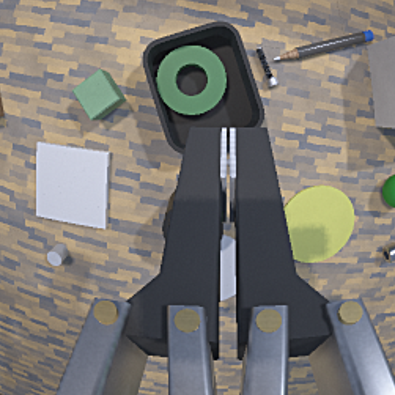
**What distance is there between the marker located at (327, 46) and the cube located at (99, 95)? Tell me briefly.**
244 mm

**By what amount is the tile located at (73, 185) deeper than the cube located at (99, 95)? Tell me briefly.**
The gap is 51 mm.

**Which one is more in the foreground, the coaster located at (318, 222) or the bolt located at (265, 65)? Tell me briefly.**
The bolt is closest.

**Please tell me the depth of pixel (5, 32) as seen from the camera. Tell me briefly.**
Approximately 298 mm.

